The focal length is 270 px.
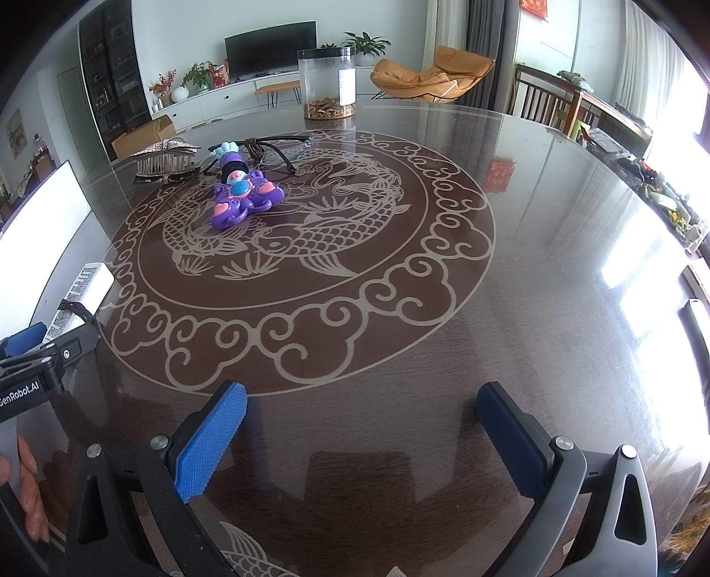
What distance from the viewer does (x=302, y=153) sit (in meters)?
0.263

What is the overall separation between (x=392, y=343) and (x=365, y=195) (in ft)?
0.427

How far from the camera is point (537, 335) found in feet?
0.433

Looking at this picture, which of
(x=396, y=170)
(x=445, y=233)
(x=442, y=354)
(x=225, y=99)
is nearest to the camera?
(x=442, y=354)

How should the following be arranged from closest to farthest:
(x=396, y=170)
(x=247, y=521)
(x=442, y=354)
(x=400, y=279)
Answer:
(x=247, y=521)
(x=442, y=354)
(x=400, y=279)
(x=396, y=170)

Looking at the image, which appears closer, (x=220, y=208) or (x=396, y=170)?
(x=220, y=208)

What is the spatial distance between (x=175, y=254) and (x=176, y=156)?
15.3 cm

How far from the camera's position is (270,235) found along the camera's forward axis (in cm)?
18.0

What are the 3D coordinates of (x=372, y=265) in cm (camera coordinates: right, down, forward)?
(0.9, -2.4, 16.2)

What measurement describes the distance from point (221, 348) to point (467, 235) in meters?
0.172

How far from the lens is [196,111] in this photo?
1.902 meters

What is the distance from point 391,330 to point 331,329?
30 mm

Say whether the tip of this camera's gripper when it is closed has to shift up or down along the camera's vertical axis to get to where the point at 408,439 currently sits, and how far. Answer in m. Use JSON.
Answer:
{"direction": "down", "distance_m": 0.020}

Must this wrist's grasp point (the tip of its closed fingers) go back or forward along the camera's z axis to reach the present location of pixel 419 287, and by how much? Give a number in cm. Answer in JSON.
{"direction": "forward", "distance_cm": 2.3}

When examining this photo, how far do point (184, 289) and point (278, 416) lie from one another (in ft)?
0.353

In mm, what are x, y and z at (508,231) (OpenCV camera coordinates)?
(117, -58, 186)

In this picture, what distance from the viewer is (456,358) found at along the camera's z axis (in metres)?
0.126

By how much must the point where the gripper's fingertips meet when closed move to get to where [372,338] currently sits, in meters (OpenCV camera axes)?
(0.006, -0.020, 0.004)

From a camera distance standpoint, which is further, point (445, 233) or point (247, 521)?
point (445, 233)

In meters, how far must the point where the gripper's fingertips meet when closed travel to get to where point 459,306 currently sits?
0.067

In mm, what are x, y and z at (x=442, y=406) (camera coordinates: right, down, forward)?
(37, 45, 113)

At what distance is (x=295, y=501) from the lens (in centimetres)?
8.9

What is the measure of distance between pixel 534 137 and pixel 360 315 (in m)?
0.506

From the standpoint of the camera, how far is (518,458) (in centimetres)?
6.9

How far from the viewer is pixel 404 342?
13.2 centimetres

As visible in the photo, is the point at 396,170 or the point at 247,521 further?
the point at 396,170

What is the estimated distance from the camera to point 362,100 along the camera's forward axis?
42.8cm
